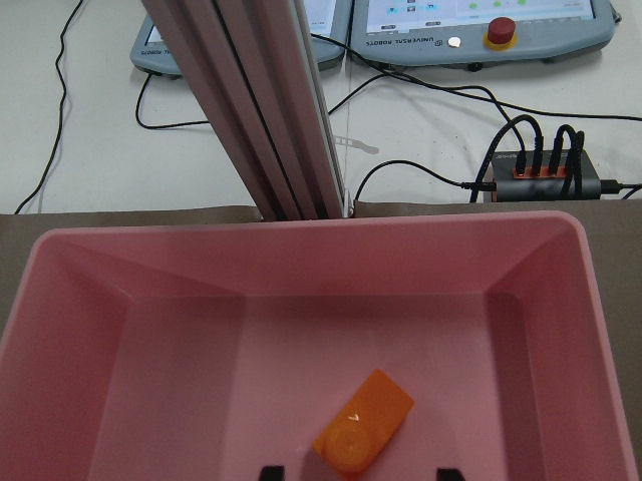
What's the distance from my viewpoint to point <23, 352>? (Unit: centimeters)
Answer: 27.6 centimeters
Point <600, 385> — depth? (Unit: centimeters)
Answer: 21.3 centimeters
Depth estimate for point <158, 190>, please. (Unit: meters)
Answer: 0.565 meters
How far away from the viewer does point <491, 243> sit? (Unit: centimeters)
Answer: 27.2 centimeters
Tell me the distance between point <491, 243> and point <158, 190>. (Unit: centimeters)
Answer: 42.2 centimeters
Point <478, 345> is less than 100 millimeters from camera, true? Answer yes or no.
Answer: no
